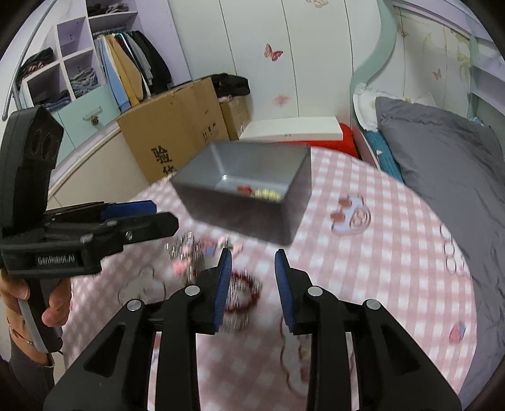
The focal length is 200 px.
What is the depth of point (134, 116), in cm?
71.4
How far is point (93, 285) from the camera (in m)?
0.198
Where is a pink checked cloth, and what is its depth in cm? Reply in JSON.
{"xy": [367, 239], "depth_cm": 17.9}
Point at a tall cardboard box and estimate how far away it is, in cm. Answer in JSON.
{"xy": [167, 129], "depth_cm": 74.5}
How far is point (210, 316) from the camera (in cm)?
6.6
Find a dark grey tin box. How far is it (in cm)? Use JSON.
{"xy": [230, 162], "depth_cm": 27.7}
